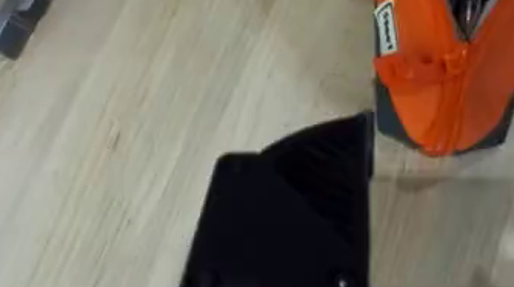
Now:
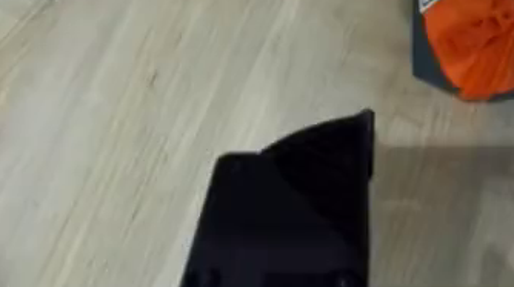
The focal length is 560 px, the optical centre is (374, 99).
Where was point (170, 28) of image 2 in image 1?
[133, 88]
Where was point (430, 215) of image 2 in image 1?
[401, 270]
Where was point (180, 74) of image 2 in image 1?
[145, 134]
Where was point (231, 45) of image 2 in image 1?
[196, 103]
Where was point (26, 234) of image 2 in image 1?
out of view
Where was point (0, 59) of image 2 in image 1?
out of view
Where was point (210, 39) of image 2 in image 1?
[174, 97]
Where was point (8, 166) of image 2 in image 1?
out of view
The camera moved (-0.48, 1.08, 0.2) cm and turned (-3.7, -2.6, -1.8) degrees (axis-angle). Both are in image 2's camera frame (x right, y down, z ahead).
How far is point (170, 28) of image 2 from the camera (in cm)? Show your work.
Same point in image 1: (133, 88)
Lens distortion: small
With the camera's turn undone = (133, 88) rotated by (3.7, 2.6, 1.8) degrees = (163, 45)
Parallax in y = 45 - 28 = 17 px
Pixels from centre = 45 - 99 = -54 px
Depth = (focal length × move down - pixels from centre × move ahead) / parallax = (560 × 1.08 - (-54) × 0.2) / 17 = (604.8 - (-10.8)) / 17 = 615.6 / 17 = 36.2 cm
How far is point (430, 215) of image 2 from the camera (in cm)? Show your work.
Same point in image 1: (401, 270)
Lens distortion: small
With the camera's turn undone = (401, 270) rotated by (3.7, 2.6, 1.8) degrees = (421, 233)
Parallax in y = 233 - 215 = 18 px
Pixels from centre = 233 - 99 = 134 px
Depth = (focal length × move down - pixels from centre × move ahead) / parallax = (560 × 1.08 - 134 × 0.2) / 18 = (604.8 - 26.8) / 18 = 578 / 18 = 32.1 cm
